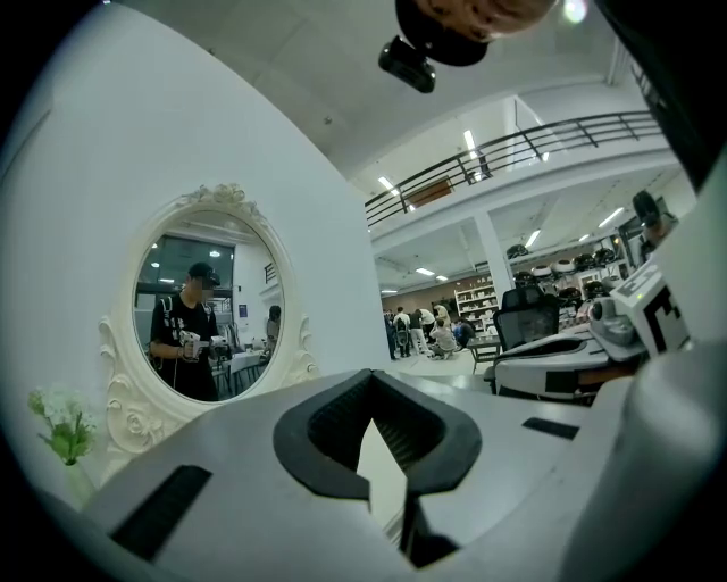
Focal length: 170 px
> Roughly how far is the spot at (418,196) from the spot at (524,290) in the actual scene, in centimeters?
259.1
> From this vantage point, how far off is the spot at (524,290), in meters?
1.051
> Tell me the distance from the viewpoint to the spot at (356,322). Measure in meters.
0.844
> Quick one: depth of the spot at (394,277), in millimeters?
4936
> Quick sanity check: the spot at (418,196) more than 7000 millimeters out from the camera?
No.
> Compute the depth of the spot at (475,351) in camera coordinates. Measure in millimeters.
2735
